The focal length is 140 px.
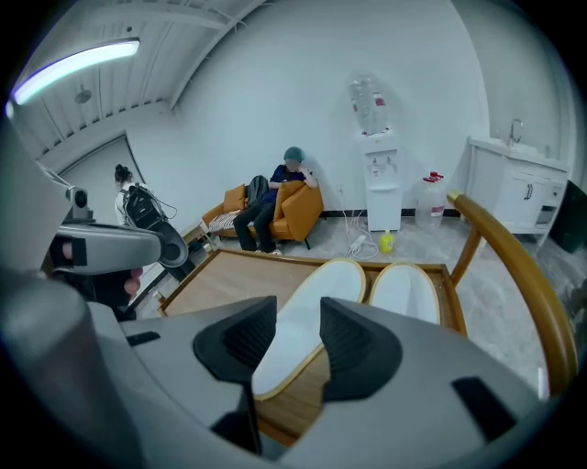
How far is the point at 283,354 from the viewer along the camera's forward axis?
0.16 m

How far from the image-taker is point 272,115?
1222 millimetres

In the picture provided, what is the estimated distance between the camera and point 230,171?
6.434 ft

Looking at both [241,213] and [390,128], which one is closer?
[390,128]

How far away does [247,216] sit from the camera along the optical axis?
1407mm

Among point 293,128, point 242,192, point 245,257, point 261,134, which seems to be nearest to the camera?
point 245,257

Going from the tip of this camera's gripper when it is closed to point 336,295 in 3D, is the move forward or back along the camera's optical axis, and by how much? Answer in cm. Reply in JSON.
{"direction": "forward", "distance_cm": 10.8}

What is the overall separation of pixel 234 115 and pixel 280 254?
1833 mm

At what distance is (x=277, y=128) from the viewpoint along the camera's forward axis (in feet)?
4.27

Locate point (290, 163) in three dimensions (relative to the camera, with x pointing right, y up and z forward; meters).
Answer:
(-0.083, 0.677, 1.287)

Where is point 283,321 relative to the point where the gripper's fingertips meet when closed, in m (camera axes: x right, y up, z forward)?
(-0.017, -0.097, 0.095)

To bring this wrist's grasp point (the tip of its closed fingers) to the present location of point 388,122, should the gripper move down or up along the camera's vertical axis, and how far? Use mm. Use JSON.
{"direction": "up", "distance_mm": 890}

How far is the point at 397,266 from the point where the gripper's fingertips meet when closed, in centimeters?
21.2

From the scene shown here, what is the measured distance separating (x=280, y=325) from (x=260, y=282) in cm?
12.6

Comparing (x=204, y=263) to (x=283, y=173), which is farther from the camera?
(x=283, y=173)

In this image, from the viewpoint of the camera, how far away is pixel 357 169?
1234 mm

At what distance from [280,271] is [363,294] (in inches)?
7.38

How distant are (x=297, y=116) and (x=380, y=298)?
1.59m

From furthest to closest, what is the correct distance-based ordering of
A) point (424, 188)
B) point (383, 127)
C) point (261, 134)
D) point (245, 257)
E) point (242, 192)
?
point (242, 192), point (261, 134), point (424, 188), point (383, 127), point (245, 257)

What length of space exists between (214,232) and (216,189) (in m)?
0.94

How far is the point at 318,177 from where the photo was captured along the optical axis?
1.49m

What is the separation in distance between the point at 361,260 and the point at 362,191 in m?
0.74

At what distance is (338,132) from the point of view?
109.6 cm

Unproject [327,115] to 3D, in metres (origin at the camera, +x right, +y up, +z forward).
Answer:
(0.270, 1.068, 1.036)

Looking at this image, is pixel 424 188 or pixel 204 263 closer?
pixel 204 263

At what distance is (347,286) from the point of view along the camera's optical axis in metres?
0.22

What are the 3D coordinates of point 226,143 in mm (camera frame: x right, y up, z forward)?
(-1059, 1286, 1671)
